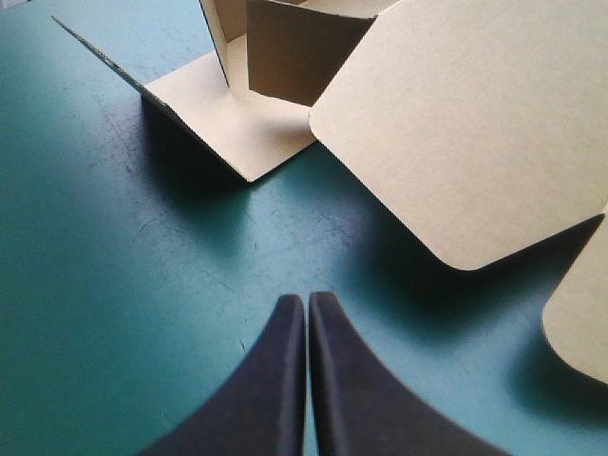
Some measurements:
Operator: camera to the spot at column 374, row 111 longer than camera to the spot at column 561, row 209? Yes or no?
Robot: yes
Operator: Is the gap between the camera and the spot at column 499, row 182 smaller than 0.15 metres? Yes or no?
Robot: no
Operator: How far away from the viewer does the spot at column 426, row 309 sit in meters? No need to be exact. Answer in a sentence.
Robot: It's about 0.27 metres away.
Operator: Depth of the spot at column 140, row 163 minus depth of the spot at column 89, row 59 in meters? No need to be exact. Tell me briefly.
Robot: Estimated -0.11 metres.
